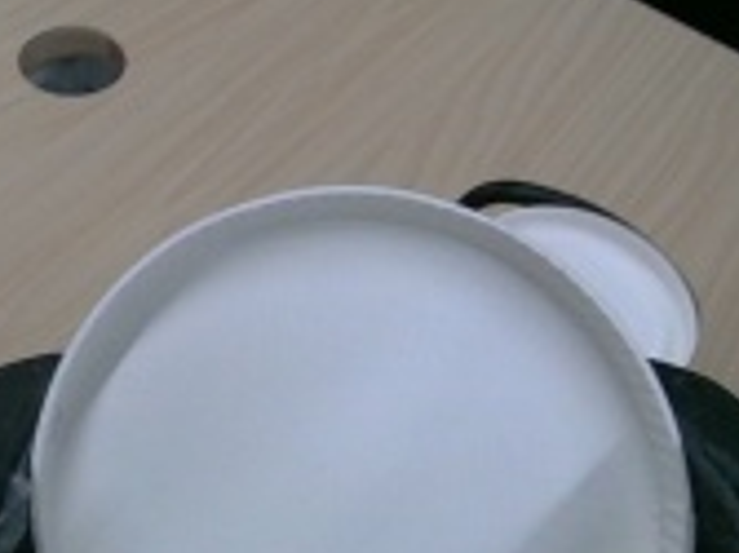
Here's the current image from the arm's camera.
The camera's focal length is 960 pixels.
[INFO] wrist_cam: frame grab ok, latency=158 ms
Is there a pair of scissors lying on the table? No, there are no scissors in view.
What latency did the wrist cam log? 158 ms
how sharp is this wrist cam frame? Soft and blurry, low detail
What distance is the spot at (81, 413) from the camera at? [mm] 80 millimeters
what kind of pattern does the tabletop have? It has a light wood-grain pattern with fine streaks.
